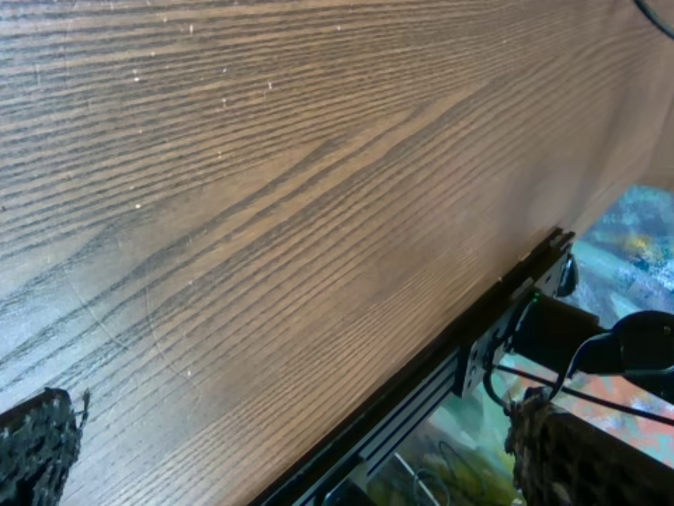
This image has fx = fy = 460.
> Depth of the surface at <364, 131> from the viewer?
Around 0.227m
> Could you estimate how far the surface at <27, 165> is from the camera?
Around 0.122m
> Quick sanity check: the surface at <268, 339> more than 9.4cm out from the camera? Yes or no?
Yes
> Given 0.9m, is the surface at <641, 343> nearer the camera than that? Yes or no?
Yes
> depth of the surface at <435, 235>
Around 0.325m
